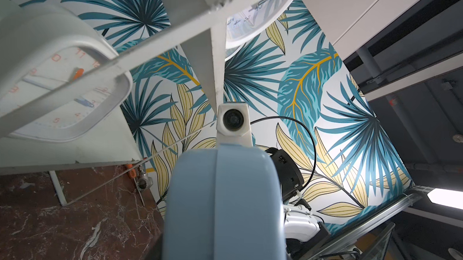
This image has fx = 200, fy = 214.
Input: What is the remaining forward travel for the fingers to reach the clock at (41, 47)?
A: 2.4 inches B: 3.3 inches C: 1.7 inches
Output: A
Input: lateral delta fingertips to the clock at (41, 47)
A: right: 4.0 inches B: left: 4.0 inches
Output: B
Input: How much do I need to move up or down, in my own frame, to center the gripper on the clock at (41, 47)?
A: down: 3.0 inches B: up: 3.0 inches
Output: B
